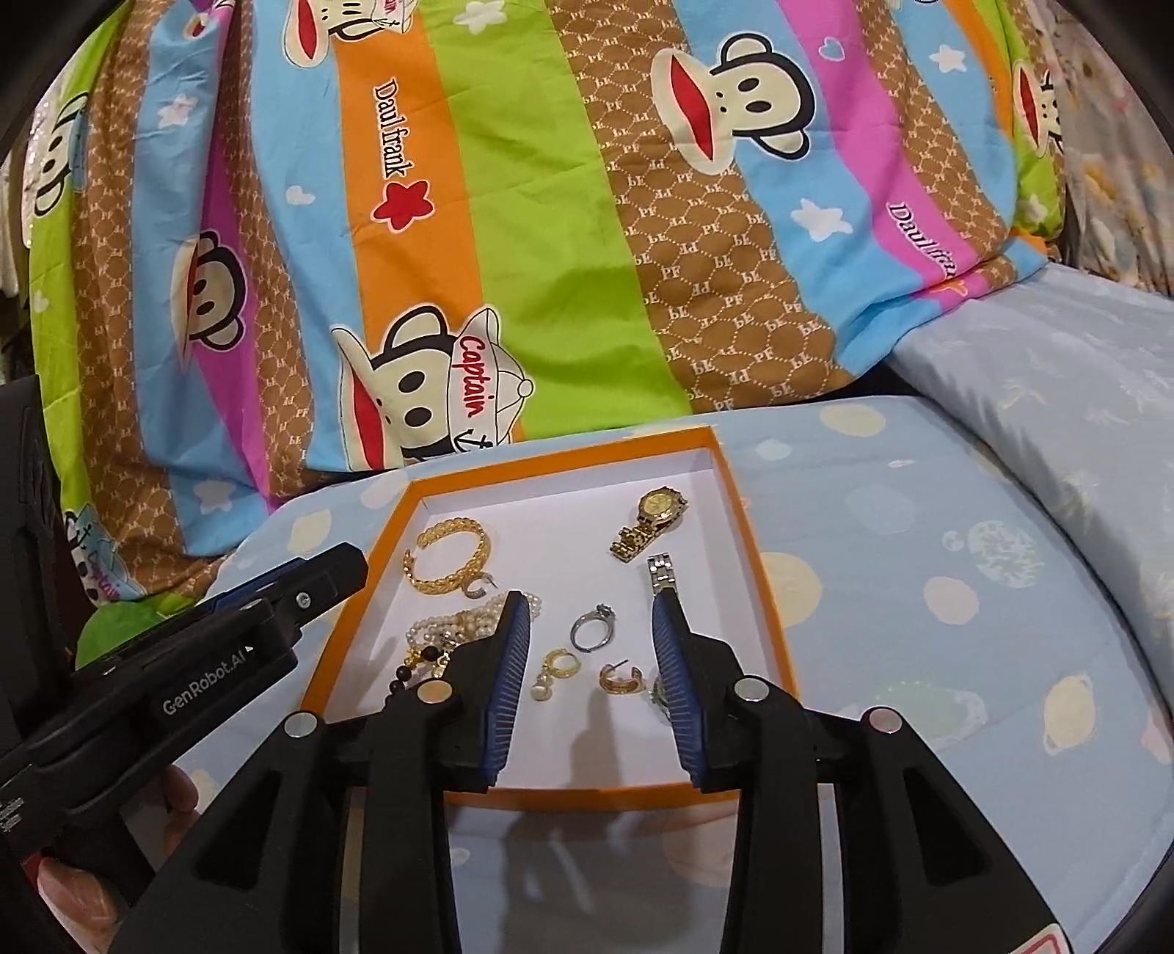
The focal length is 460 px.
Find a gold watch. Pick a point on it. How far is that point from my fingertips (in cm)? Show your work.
Where the fingertips would meet: at (593, 619), depth ≈ 12.9 cm
Gold watch: at (662, 505), depth ≈ 25.0 cm
Forward = object depth - fingertip depth = 25.0 - 12.9 = 12.1 cm
Right of the fingertips ≈ 3.9 cm
Down from the fingertips ≈ -3.0 cm
Distance = sqrt(forward^2 + right^2 + down^2) = sqrt(12.1^2 + 3.9^2 + (-3.0)^2) = 13.1 cm
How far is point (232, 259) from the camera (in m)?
0.437
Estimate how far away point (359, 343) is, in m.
0.398
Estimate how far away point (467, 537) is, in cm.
28.4
